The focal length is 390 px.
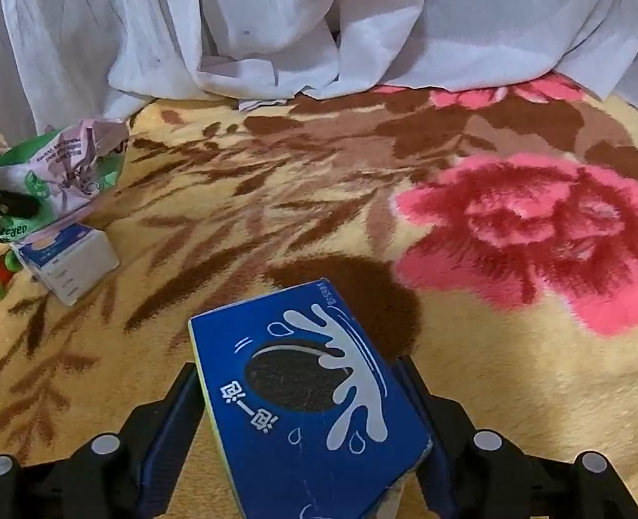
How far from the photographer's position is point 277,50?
0.398m

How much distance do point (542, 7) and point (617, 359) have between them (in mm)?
387

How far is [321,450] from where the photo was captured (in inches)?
3.14

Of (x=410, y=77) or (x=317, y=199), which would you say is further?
(x=410, y=77)

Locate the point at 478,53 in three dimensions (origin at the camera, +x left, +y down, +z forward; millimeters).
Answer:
(-179, -228, 357)

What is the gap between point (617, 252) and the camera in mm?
179

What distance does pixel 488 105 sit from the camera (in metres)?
0.333

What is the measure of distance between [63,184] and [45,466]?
0.239 meters

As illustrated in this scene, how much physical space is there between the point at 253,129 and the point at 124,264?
205 millimetres

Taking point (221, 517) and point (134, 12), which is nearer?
point (221, 517)

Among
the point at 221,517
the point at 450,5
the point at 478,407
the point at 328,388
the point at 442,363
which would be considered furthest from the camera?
the point at 450,5

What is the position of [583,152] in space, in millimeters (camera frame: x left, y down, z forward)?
(-221, -90, 257)

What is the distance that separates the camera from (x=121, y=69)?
1.407 feet

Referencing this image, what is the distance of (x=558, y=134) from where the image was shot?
0.282 metres

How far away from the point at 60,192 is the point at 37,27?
0.303 metres

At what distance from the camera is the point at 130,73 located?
42.5cm

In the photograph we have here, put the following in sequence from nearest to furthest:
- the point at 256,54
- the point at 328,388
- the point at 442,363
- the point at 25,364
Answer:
the point at 328,388, the point at 442,363, the point at 25,364, the point at 256,54

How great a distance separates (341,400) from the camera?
9.0cm

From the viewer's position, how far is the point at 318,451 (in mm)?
80

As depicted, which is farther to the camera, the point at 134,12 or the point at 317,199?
the point at 134,12

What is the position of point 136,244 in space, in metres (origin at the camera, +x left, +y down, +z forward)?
(0.136, -0.012, 0.264)

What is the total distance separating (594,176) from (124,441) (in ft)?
1.031

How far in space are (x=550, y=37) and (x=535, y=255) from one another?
1.024ft
